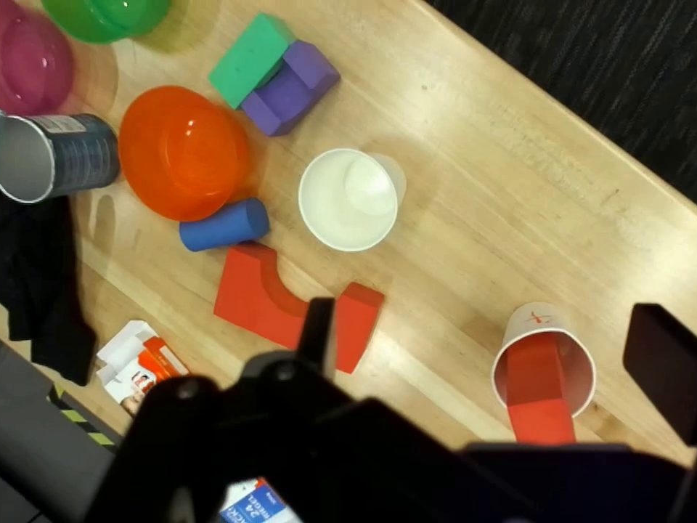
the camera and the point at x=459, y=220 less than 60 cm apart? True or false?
true

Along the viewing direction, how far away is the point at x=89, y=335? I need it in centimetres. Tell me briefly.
The estimated depth of the point at x=89, y=335 from the camera is 62.5 cm.

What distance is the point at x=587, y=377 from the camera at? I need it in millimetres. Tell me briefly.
Measured from the camera, the point at x=587, y=377 is 392 mm away.

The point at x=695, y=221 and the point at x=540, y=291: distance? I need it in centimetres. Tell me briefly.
The 3D distance between the point at x=695, y=221 and the point at x=540, y=291 comes to 13.5 cm.

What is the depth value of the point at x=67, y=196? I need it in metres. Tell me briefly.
The point at x=67, y=196 appears at a camera distance of 0.589 m.

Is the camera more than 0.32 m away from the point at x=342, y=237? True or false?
true

